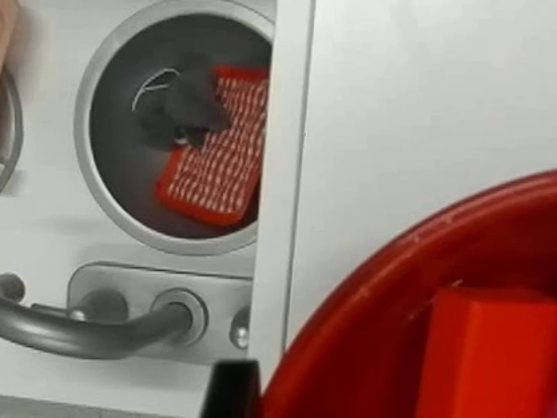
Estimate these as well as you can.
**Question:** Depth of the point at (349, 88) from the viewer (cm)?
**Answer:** 24.6

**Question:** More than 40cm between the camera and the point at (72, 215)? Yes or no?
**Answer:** yes

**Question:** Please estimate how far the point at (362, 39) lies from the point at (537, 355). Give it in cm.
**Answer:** 9.0

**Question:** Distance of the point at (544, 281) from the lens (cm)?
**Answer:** 21.8

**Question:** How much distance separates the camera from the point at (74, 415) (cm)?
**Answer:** 113.5

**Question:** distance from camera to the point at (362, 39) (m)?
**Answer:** 0.246

